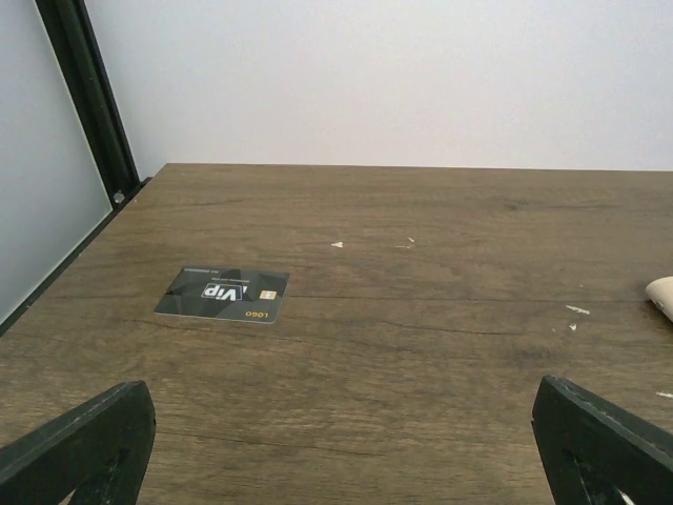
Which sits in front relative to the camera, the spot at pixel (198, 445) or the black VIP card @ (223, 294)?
spot at pixel (198, 445)

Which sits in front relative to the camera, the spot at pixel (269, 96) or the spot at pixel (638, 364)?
spot at pixel (638, 364)

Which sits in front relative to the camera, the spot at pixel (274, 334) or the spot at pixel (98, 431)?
spot at pixel (98, 431)

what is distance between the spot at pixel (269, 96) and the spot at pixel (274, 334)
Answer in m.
0.282

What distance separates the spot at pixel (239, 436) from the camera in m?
0.208

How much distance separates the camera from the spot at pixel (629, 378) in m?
0.235

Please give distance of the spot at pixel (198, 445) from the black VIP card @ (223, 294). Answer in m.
0.116

